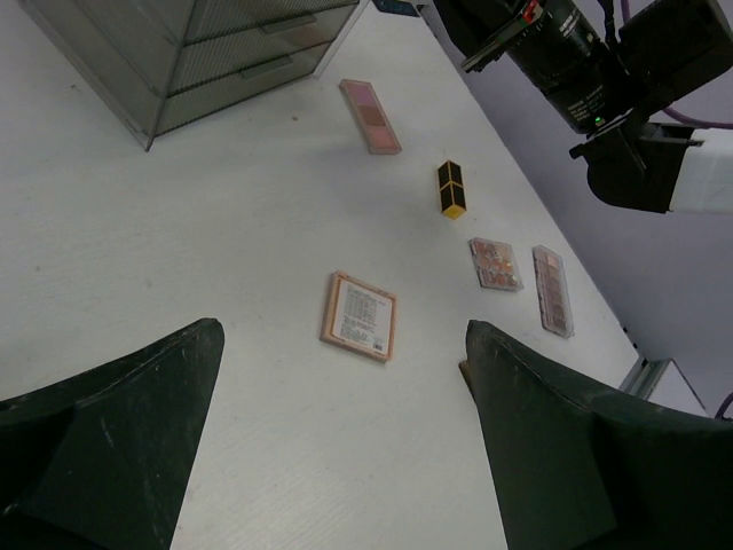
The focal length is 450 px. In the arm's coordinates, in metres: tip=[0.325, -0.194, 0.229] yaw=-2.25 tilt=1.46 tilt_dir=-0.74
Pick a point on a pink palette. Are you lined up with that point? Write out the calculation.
Pink palette: at (378, 132)
Going straight down, the gripper lands at: (182, 444)
Offset right in the picture ≈ 0.148 m
Offset up in the picture ≈ 0.380 m
Picture right, in the arm's axes = (cos(yaw), sin(yaw)) = (cos(-2.25), sin(-2.25)) = (-0.628, -0.778)
Picture up, in the arm's axes = (-sin(yaw), cos(yaw)) = (0.778, -0.628)
Move = offset right · picture right + offset up · picture up = 0.148 · (-0.628, -0.778) + 0.380 · (0.778, -0.628) = (0.203, -0.354) m
Goal = tip + move = (0.325, -0.194) + (0.203, -0.354) = (0.528, -0.548) m
Distance to move = √(0.203² + (-0.354)²) = 0.408 m
Lined up (within 0.02 m)? 0.408 ≥ 0.02, so no
